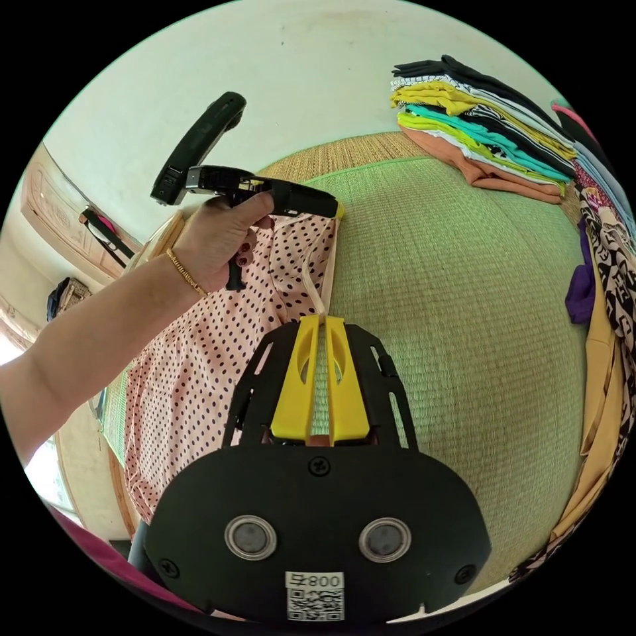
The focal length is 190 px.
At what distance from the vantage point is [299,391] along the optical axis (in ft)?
0.240

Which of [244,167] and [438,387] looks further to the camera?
[244,167]

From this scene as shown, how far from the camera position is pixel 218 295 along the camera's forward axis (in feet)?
1.025

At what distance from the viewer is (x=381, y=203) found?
260 mm

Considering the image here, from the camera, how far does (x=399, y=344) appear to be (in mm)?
173

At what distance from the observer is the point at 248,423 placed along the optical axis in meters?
0.060

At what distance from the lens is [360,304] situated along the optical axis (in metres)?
0.206

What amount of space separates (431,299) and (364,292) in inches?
3.03

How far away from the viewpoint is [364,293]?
0.210 m

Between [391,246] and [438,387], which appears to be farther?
[391,246]

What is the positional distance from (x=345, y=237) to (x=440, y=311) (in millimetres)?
168

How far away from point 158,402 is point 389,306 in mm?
453

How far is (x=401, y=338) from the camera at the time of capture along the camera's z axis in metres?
0.174

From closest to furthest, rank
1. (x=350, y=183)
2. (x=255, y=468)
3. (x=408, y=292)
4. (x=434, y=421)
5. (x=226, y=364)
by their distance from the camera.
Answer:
1. (x=255, y=468)
2. (x=434, y=421)
3. (x=408, y=292)
4. (x=226, y=364)
5. (x=350, y=183)

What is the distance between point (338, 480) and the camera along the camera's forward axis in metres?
0.041

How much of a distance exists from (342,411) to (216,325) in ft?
0.923

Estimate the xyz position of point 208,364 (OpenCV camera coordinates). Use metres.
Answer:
(-0.162, 0.061, 0.245)

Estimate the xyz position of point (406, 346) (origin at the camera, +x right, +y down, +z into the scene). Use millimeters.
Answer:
(88, 22, 169)

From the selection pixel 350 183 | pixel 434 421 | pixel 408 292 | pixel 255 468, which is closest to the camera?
pixel 255 468

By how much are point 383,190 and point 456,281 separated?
22.0 cm

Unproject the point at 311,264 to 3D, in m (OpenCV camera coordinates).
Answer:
(-0.008, -0.082, 0.251)

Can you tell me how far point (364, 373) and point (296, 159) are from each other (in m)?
0.673

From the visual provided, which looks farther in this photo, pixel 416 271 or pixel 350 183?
pixel 350 183
